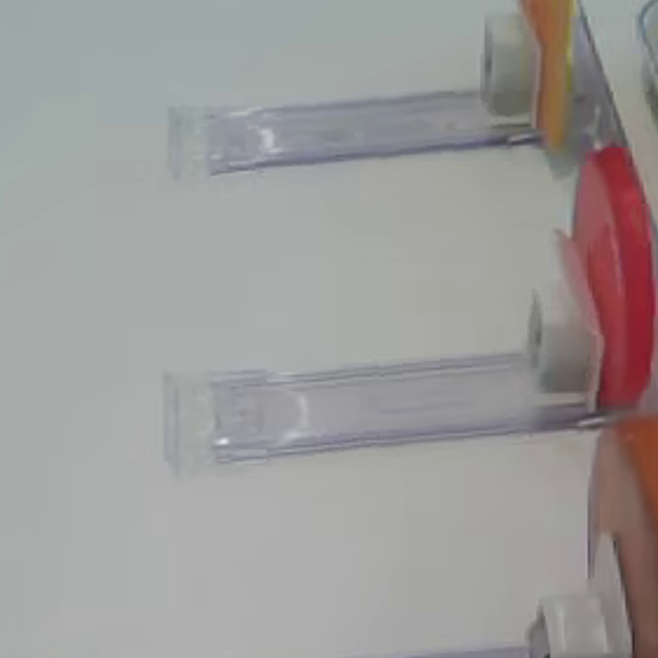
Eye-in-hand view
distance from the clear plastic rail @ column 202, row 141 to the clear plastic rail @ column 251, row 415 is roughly 0.151 meters
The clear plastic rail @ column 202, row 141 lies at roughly 0.486 meters from the camera.
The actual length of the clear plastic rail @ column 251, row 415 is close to 0.146 meters.
